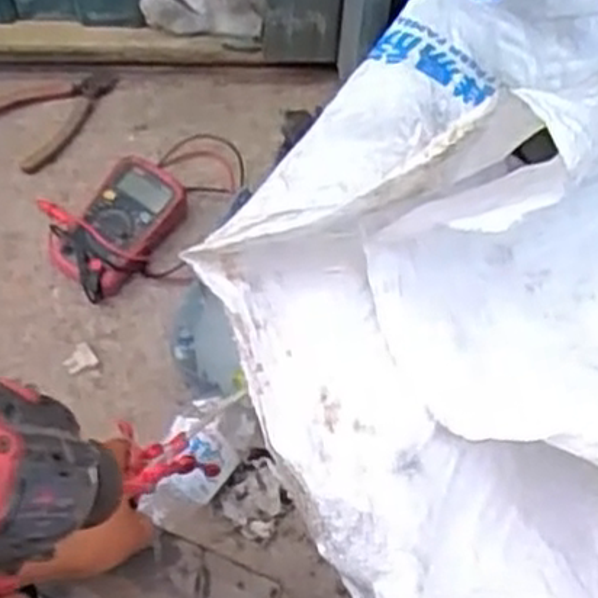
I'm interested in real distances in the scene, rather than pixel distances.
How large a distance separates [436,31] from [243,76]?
534mm

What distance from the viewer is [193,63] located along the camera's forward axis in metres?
1.094

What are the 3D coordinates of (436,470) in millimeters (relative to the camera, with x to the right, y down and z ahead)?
(66, 83, 456)

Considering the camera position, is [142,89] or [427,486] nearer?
[427,486]

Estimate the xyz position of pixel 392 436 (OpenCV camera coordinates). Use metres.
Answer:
(0.045, 0.066, 0.455)

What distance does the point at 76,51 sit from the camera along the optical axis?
111.1 cm

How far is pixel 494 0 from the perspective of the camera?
64.3cm

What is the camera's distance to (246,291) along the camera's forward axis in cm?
47.9

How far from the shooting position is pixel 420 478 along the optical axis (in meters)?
0.448

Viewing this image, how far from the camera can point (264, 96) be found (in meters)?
1.052

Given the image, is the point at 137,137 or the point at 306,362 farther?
the point at 137,137

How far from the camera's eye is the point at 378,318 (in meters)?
0.483

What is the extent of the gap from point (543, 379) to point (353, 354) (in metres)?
0.102

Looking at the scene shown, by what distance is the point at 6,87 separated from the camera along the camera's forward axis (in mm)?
1061

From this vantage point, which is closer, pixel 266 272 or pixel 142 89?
pixel 266 272

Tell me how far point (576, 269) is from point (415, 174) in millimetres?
178

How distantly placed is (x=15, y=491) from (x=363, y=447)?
193 mm

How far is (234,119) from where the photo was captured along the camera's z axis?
103.1 cm

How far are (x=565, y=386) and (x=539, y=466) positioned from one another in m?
0.061

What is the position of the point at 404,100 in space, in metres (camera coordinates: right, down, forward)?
(0.055, -0.102, 0.519)
